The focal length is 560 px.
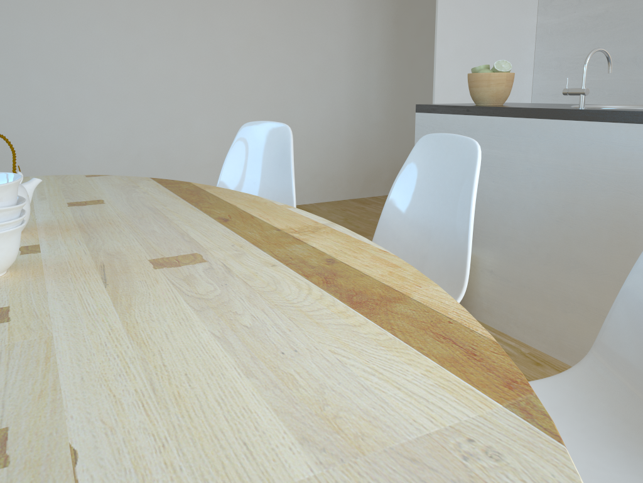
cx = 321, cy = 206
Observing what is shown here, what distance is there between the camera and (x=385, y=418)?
507 millimetres

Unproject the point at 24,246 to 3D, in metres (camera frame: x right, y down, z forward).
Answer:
(-0.58, 0.08, 1.08)

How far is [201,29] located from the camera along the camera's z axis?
14.4 feet

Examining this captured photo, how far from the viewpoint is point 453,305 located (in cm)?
77

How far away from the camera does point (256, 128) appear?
2260mm

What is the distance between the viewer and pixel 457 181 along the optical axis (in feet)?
4.90

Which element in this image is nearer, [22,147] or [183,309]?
[183,309]

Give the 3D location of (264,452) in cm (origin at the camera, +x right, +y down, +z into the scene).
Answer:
(-5, 20, 46)

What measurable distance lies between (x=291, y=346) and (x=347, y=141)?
4.61 meters

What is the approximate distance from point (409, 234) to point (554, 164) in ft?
2.57

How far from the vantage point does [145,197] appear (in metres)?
1.57

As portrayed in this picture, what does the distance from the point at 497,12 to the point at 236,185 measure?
2.72 m

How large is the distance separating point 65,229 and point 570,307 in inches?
68.6

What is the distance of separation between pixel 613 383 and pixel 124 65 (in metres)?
3.98

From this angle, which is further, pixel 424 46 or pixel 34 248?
pixel 424 46

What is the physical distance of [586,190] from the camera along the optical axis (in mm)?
1959

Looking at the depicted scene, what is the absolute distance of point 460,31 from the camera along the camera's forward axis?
3.89 meters

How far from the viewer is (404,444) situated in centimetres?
47

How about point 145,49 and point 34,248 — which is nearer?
point 34,248

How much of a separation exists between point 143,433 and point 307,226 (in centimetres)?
77

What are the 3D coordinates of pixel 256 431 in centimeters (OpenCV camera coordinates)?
(-6, 20, 49)

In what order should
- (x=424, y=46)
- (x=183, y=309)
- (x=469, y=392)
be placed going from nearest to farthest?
(x=469, y=392), (x=183, y=309), (x=424, y=46)

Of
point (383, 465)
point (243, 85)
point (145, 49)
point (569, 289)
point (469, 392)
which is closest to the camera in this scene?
point (383, 465)
